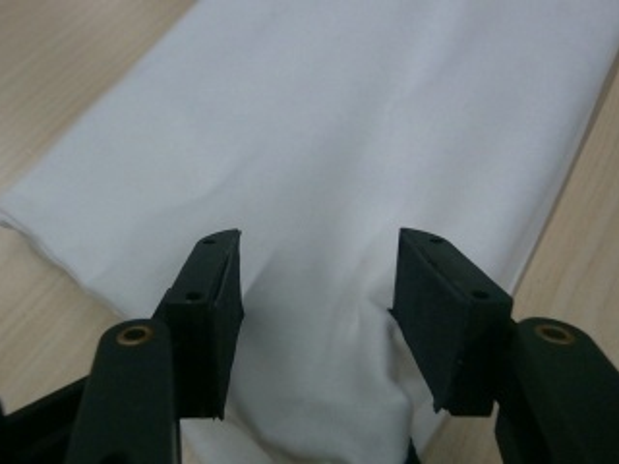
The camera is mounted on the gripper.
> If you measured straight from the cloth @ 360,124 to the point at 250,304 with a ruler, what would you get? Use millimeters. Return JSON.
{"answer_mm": 87}
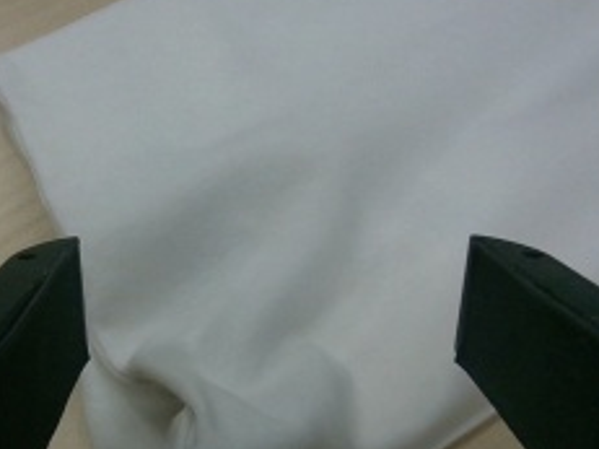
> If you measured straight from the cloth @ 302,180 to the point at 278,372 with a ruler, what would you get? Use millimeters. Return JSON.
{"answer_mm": 56}
